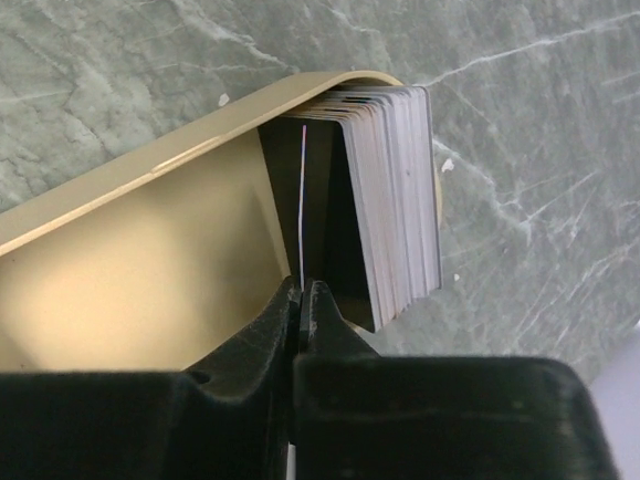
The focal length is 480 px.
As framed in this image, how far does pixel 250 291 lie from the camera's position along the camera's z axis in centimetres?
21.8

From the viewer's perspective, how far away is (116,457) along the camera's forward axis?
3.1 centimetres

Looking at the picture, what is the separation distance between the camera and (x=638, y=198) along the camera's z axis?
1.431 ft

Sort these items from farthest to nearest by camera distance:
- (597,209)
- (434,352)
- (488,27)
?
(597,209)
(434,352)
(488,27)

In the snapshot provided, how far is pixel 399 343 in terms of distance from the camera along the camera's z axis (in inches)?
11.63

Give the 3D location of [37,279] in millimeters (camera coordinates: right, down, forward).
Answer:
(-99, 14, 167)

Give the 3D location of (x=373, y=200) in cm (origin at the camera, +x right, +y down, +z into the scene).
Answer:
(1.9, -1.4, 16.8)

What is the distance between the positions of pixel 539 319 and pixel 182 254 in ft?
1.024

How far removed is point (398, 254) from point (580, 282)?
30.7 cm

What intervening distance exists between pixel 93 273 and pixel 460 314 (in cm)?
23.3

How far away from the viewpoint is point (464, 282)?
0.317m

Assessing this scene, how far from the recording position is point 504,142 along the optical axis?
29.9cm

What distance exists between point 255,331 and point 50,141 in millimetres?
109

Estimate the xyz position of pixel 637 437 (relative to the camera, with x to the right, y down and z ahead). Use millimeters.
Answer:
(327, 203, 491)

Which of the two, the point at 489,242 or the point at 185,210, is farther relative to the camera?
the point at 489,242

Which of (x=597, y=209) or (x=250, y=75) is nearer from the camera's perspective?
(x=250, y=75)

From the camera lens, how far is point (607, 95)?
0.354 meters

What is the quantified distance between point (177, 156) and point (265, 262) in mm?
83

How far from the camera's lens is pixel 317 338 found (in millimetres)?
95

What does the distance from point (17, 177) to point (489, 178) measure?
0.252m

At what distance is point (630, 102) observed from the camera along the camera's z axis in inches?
14.88

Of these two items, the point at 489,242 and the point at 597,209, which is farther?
the point at 597,209

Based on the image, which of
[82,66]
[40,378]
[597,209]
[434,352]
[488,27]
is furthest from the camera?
[597,209]
